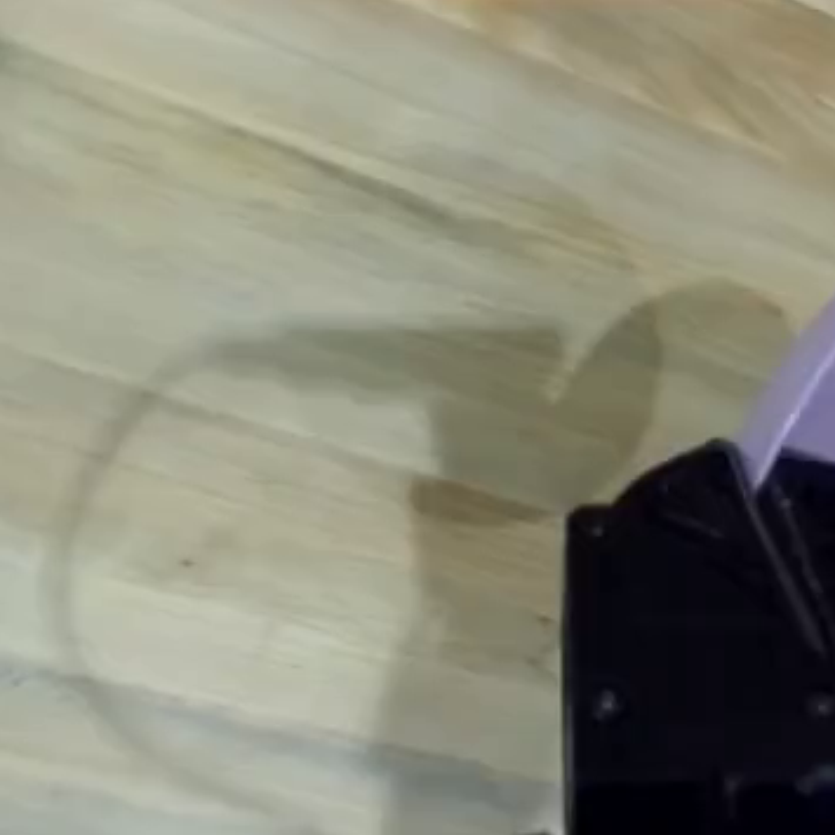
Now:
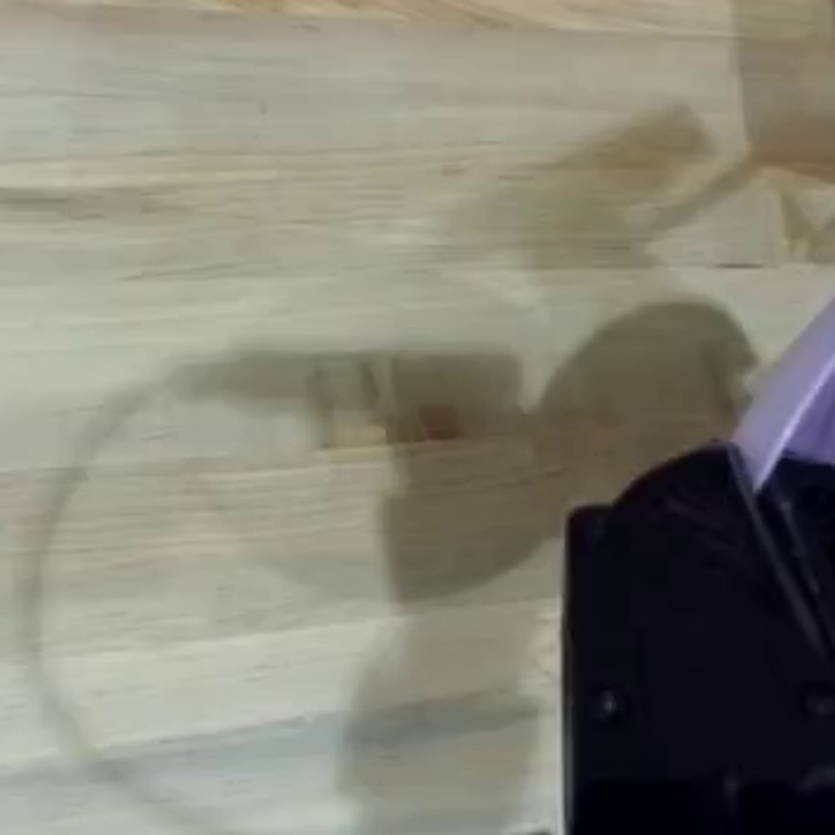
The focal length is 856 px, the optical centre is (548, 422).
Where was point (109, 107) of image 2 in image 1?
[511, 150]
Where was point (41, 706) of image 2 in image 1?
[249, 655]
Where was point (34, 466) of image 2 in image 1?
[328, 438]
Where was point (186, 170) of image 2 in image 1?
[553, 227]
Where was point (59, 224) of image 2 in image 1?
[432, 236]
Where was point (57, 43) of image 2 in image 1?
[490, 81]
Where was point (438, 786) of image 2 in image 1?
out of view
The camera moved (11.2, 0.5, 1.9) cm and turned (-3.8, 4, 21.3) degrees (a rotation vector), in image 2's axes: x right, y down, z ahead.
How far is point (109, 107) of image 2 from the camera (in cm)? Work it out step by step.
Same point in image 1: (511, 150)
Lens distortion: small
With the camera's turn undone = (511, 150) rotated by (3.8, -4, -21.3) degrees = (340, 129)
Disparity in x = 340 - 109 = 231 px
Pixels from centre = 340 - 548 = -208 px
Depth = (focal length * move right - pixels from centre * move ahead) / disparity = (856 * 11.2 - (-208) * 1.9) / 231 = (9587.2 - (-395.2)) / 231 = 9982.4 / 231 = 43.2 cm
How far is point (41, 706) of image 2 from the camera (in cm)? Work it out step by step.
Same point in image 1: (249, 655)
Lens distortion: small
With the camera's turn undone = (249, 655) rotated by (3.8, -4, -21.3) degrees = (285, 704)
Disparity in x = 285 - 41 = 244 px
Pixels from centre = 285 - 548 = -263 px
Depth = (focal length * move right - pixels from centre * move ahead) / disparity = (856 * 11.2 - (-263) * 1.9) / 244 = (9587.2 - (-499.7)) / 244 = 10086.9 / 244 = 41.3 cm
